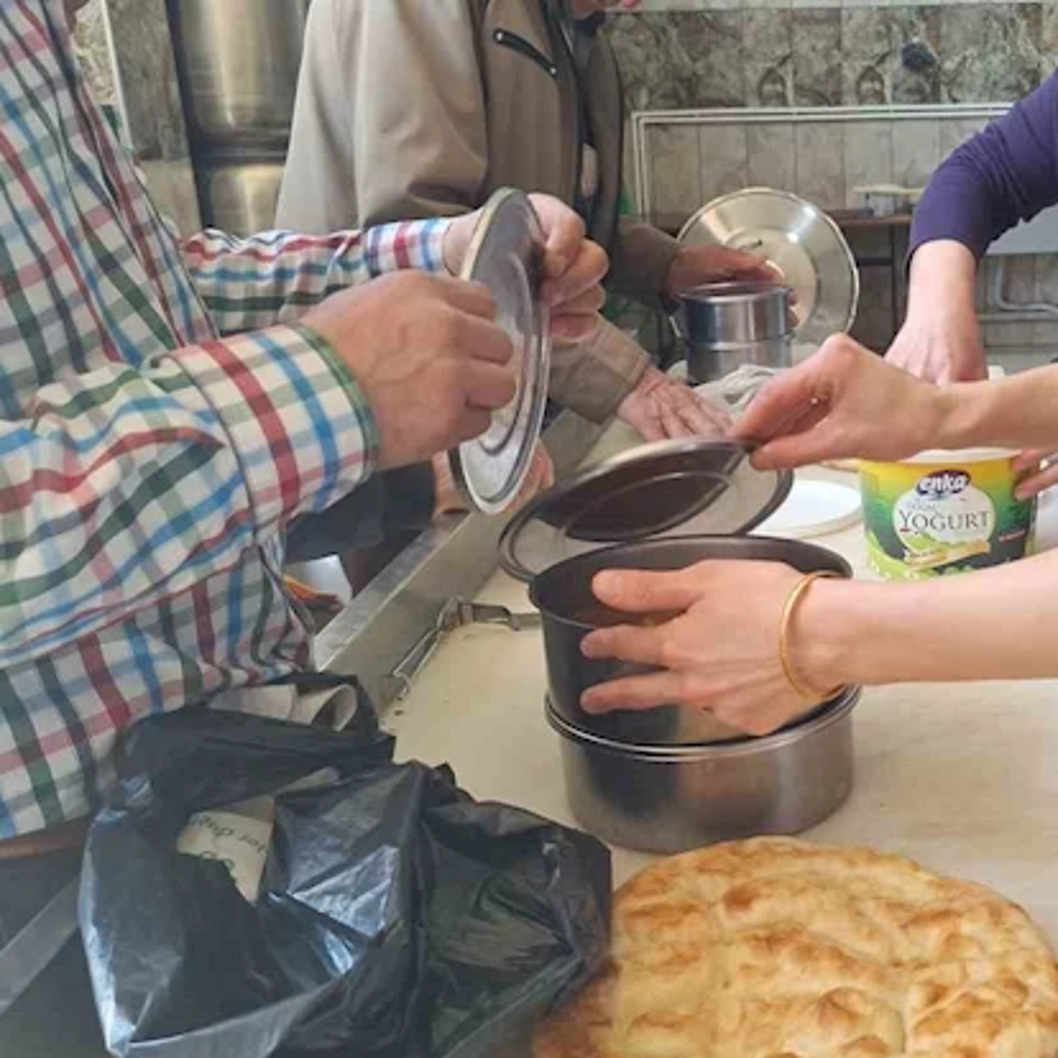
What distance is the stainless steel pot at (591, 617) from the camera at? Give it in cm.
125 centimeters.
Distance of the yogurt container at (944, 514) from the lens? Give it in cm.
148 centimeters.
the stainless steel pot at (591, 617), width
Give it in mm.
181 millimeters.
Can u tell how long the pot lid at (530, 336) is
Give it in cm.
21 centimeters.
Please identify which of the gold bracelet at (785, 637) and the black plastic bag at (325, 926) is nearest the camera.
The black plastic bag.
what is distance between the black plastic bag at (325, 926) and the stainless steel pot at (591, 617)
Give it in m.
0.35 meters.
